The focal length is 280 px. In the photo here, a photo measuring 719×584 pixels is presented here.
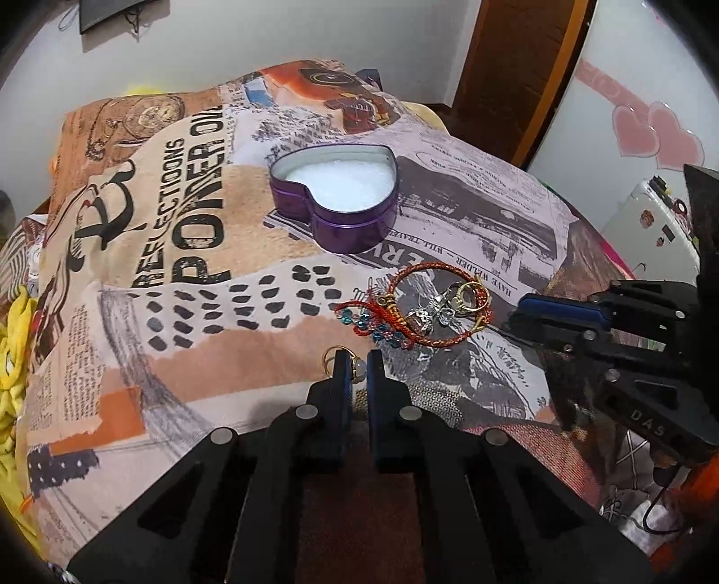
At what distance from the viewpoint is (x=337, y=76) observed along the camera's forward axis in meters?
0.542

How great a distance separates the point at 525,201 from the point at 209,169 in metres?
0.321

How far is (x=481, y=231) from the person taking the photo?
0.198 m

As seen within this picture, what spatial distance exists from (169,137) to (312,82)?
0.428m

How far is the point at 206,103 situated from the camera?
16.35 inches

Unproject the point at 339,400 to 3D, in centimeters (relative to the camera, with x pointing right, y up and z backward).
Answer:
(-0.7, -3.7, -8.6)

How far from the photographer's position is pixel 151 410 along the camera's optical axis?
0.263 feet

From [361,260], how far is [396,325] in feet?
0.172

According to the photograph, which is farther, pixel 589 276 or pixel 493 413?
pixel 589 276

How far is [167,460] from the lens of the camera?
71 millimetres

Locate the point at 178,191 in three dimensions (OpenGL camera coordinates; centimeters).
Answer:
(-16.6, 8.9, -20.0)

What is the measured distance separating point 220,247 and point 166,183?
11.6 centimetres

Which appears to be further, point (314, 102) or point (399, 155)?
point (314, 102)

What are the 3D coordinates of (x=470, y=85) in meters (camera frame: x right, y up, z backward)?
(0.808, 1.506, -1.506)

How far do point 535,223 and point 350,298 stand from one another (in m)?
0.186

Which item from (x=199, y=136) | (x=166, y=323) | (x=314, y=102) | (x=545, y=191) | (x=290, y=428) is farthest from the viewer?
(x=314, y=102)

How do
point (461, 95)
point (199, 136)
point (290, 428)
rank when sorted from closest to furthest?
1. point (290, 428)
2. point (199, 136)
3. point (461, 95)

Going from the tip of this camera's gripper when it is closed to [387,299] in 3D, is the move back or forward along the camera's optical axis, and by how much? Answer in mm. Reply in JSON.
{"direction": "forward", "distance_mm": 30}

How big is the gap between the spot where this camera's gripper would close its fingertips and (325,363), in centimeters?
1.7

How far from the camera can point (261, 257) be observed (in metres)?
0.176

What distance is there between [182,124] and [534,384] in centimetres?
41.5

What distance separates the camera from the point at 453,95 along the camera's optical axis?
1.695 meters

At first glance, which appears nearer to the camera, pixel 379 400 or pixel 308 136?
pixel 379 400

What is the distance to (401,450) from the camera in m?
0.067

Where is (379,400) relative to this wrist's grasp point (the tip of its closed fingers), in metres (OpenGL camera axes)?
(0.006, -0.002, 0.044)

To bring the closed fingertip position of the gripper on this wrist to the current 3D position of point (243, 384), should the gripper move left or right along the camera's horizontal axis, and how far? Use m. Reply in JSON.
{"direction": "left", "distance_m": 0.049}

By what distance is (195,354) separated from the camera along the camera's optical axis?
111mm
